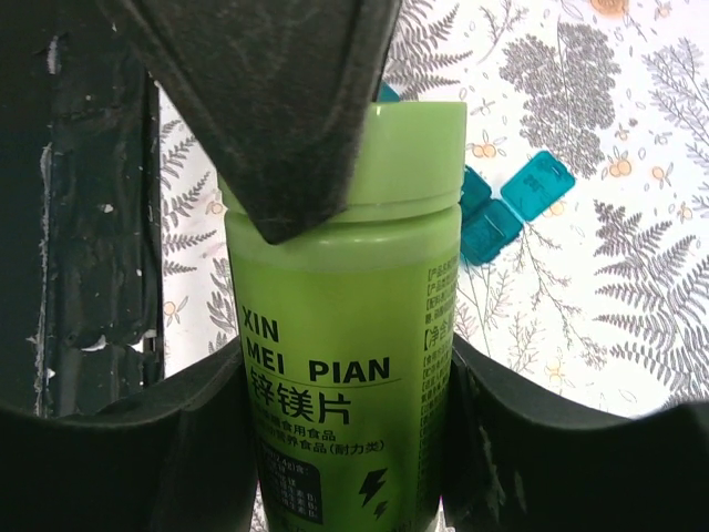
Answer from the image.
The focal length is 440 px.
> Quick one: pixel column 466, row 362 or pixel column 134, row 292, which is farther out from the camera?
Pixel column 134, row 292
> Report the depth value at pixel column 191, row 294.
~28.1 centimetres
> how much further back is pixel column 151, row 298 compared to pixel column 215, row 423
~20.0 centimetres
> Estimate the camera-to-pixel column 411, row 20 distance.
~32.8 centimetres
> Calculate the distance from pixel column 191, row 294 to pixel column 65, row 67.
~20.2 centimetres
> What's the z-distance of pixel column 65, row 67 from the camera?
~31.9 centimetres
